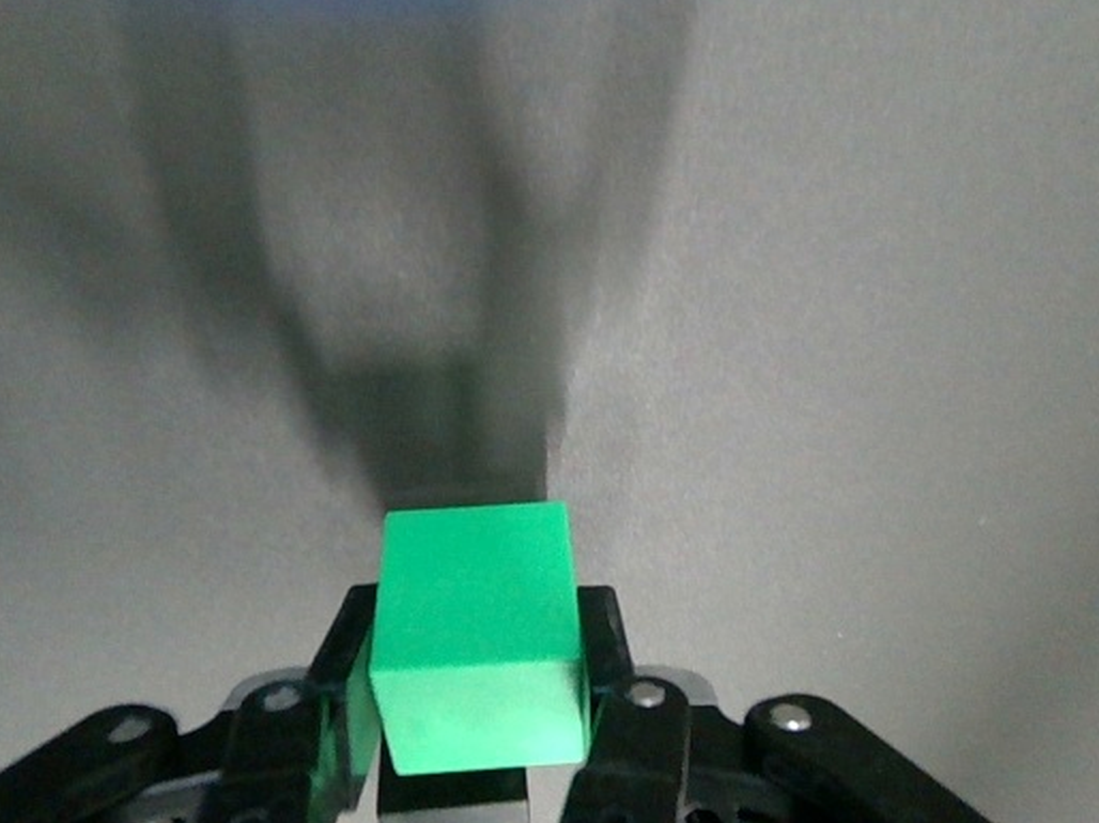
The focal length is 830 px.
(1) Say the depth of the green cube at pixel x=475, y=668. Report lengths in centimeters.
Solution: 12.8 cm
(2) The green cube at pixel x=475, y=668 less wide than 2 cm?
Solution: nope
